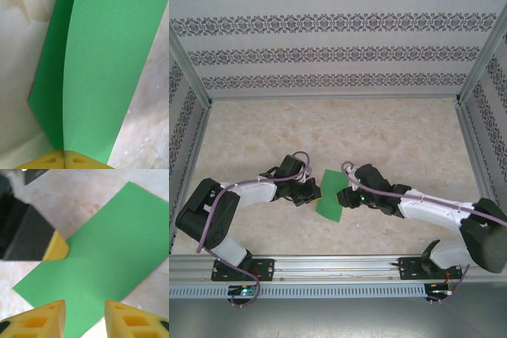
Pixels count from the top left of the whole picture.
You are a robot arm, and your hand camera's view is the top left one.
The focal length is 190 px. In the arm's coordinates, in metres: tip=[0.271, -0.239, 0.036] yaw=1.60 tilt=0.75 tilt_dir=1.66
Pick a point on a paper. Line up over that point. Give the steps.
Paper: at (105, 70)
Spot straight below the gripper: (37, 138)
Error right in the picture ≈ 0.045 m
Error up in the picture ≈ 0.034 m
Picture right, in the arm's axes = (cos(yaw), sin(yaw)) = (cos(1.60), sin(1.60)) = (-0.029, 1.000)
Picture up, in the arm's axes = (-sin(yaw), cos(yaw)) = (-1.000, -0.029)
Move = error right × picture right + error up × picture up = 0.045 × (-0.029, 1.000) + 0.034 × (-1.000, -0.029) = (-0.035, 0.044) m
New position = tip + move = (0.271, -0.239) + (-0.035, 0.044) = (0.236, -0.195) m
Length of the move = √((-0.035)² + 0.044²) = 0.056 m
Already lined up (within 0.02 m)? 0.056 ≥ 0.02, so no
